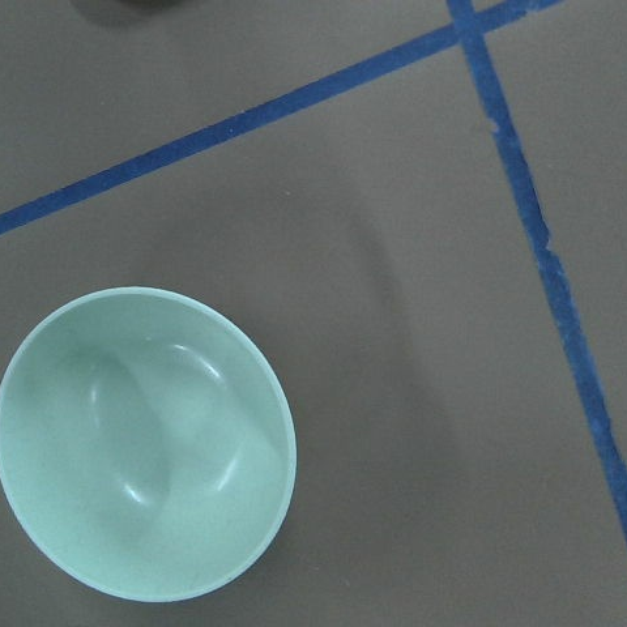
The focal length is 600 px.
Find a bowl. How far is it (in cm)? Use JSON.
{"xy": [144, 430], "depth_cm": 30.2}
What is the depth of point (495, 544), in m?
0.282
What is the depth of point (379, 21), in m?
0.276
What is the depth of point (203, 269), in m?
0.303
